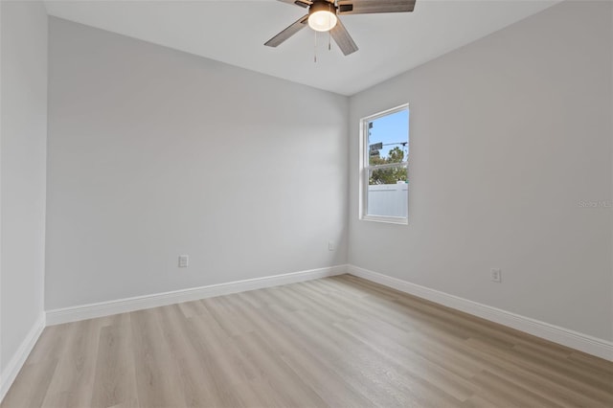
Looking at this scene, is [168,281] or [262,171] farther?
[262,171]

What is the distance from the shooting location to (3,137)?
161 cm

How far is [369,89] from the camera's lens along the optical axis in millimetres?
4078

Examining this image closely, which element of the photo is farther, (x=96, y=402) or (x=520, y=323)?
(x=520, y=323)

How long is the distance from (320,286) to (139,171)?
2467 millimetres

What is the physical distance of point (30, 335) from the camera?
2092 mm

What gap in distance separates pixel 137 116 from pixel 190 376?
243cm

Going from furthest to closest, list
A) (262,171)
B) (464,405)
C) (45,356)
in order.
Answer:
1. (262,171)
2. (45,356)
3. (464,405)

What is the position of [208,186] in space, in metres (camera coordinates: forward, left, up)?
(3.28, 1.12, 0.20)

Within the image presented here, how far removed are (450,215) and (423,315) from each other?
1.07 meters

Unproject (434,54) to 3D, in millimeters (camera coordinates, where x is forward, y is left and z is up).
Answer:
(3105, -1378, 1615)

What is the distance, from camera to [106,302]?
2730 mm

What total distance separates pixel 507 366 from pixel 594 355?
753mm

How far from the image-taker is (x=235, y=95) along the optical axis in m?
3.44

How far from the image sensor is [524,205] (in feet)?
8.22

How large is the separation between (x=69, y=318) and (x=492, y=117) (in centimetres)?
429

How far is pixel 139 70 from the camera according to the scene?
289 cm

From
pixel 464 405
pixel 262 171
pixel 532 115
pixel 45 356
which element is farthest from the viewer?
pixel 262 171

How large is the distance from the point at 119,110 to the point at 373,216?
10.6ft

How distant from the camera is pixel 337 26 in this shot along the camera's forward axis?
2146 millimetres

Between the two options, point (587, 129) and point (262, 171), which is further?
point (262, 171)

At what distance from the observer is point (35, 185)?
2213 mm

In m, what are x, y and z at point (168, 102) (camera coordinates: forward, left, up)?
(3.04, 1.46, 1.07)
